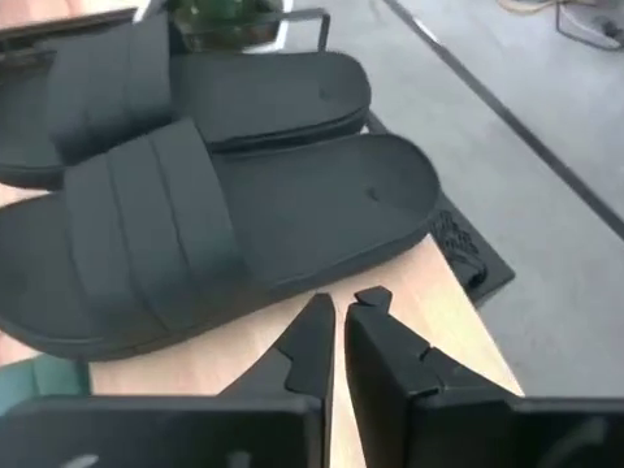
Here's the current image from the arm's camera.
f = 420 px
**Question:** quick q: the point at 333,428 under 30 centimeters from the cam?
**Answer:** yes

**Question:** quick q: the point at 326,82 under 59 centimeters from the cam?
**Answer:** yes

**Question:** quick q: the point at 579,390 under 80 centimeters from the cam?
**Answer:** no

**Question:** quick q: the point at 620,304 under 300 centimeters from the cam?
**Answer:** yes

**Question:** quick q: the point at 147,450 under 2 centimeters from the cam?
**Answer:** no

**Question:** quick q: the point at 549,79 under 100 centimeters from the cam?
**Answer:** no

